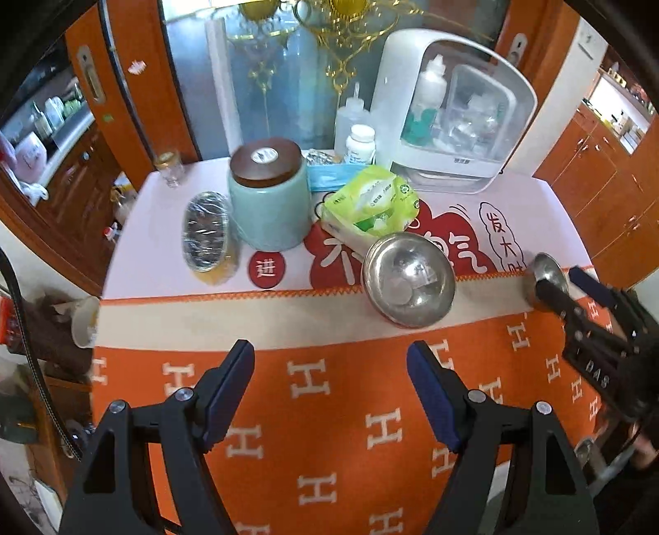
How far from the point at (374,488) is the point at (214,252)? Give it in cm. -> ~37.0 centimeters.
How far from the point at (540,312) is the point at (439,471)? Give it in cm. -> ~33.6 centimeters.
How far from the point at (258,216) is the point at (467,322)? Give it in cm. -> ~32.7 centimeters.
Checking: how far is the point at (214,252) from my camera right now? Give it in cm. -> ~30.7 centimeters.
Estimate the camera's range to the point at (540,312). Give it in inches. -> ~13.8 inches.
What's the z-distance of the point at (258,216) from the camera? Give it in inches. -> ~11.4 inches.
